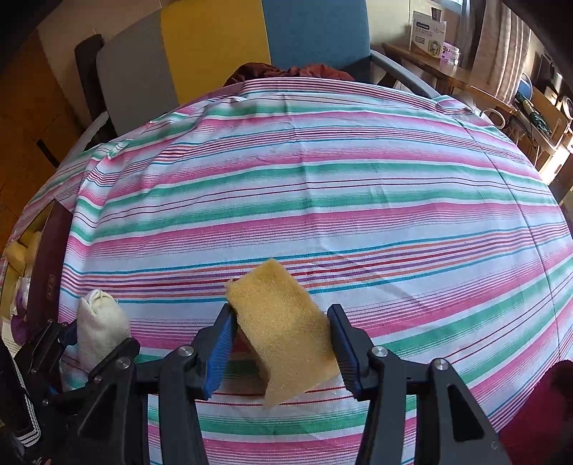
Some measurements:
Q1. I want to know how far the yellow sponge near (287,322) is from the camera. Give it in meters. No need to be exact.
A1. 0.10 meters

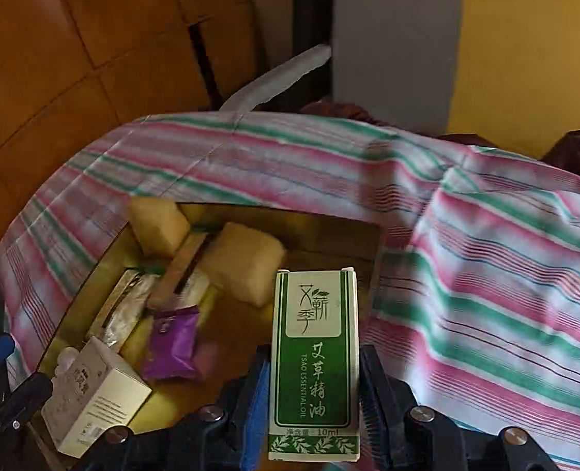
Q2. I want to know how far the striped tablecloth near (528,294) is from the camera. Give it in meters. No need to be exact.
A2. 0.22 meters

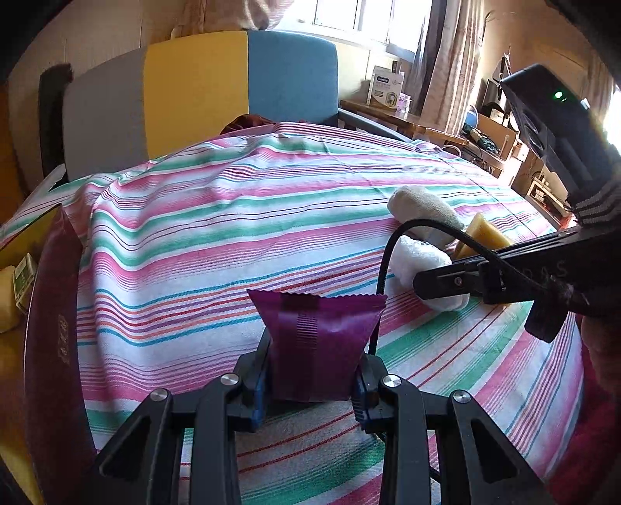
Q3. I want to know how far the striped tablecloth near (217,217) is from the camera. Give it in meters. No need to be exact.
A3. 0.20 meters

